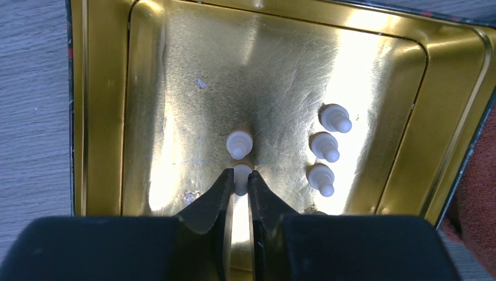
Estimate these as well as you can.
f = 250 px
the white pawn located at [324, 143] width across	0.6 in
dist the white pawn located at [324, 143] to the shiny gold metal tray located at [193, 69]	3.5 in
